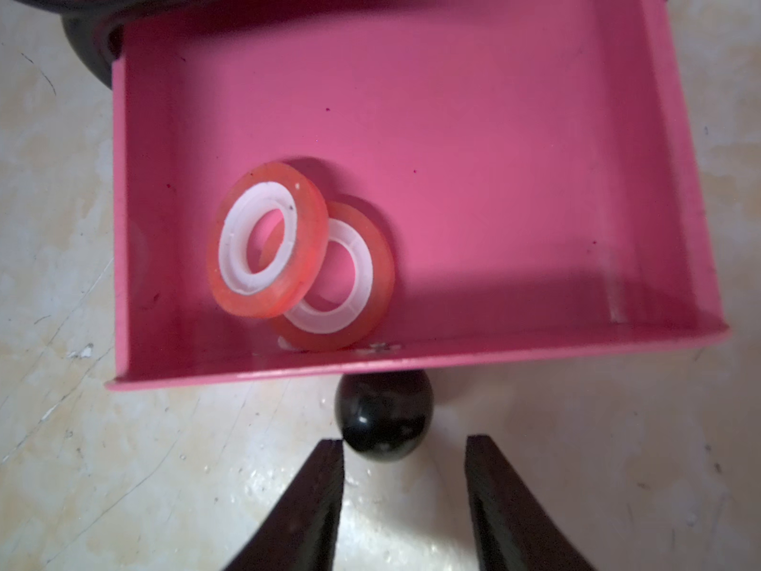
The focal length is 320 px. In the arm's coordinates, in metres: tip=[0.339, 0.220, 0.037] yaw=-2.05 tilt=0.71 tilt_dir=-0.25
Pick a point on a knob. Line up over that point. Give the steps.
Knob: at (385, 418)
Where the gripper would land: (401, 464)
Offset right in the picture: about -0.003 m
Offset up in the picture: about 0.013 m
Picture right, in the arm's axes = (cos(yaw), sin(yaw)) = (cos(-2.05), sin(-2.05)) = (-0.461, -0.887)
Picture up, in the arm's axes = (-sin(yaw), cos(yaw)) = (0.887, -0.461)
Move = offset right * picture right + offset up * picture up = -0.003 * (-0.461, -0.887) + 0.013 * (0.887, -0.461) = (0.013, -0.003) m
Goal = tip + move = (0.339, 0.220) + (0.013, -0.003) = (0.352, 0.217) m
Distance to move = sqrt(0.013^2 + (-0.003)^2) = 0.013 m
Lined up before the move (within 0.02 m)? 0.013 < 0.02, so yes
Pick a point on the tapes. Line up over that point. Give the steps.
Tapes: at (309, 261)
Where the gripper would land: (401, 464)
Offset right in the picture: about -0.032 m
Offset up in the picture: about 0.059 m
Picture right, in the arm's axes = (cos(yaw), sin(yaw)) = (cos(-2.05), sin(-2.05)) = (-0.461, -0.887)
Picture up, in the arm's axes = (-sin(yaw), cos(yaw)) = (0.887, -0.461)
Move = offset right * picture right + offset up * picture up = -0.032 * (-0.461, -0.887) + 0.059 * (0.887, -0.461) = (0.067, 0.001) m
Goal = tip + move = (0.339, 0.220) + (0.067, 0.001) = (0.406, 0.221) m
Distance to move = sqrt(0.067^2 + 0.001^2) = 0.067 m
Lined up before the move (within 0.02 m)? 0.067 >= 0.02, so no
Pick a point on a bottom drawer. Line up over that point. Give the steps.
Bottom drawer: at (483, 148)
Where the gripper would land: (401, 464)
Offset right in the picture: about 0.028 m
Offset up in the picture: about 0.097 m
Picture right, in the arm's axes = (cos(yaw), sin(yaw)) = (cos(-2.05), sin(-2.05)) = (-0.461, -0.887)
Picture up, in the arm's axes = (-sin(yaw), cos(yaw)) = (0.887, -0.461)
Move = offset right * picture right + offset up * picture up = 0.028 * (-0.461, -0.887) + 0.097 * (0.887, -0.461) = (0.073, -0.070) m
Goal = tip + move = (0.339, 0.220) + (0.073, -0.070) = (0.412, 0.150) m
Distance to move = sqrt(0.073^2 + (-0.070)^2) = 0.101 m
Lined up before the move (within 0.02 m)? 0.101 >= 0.02, so no
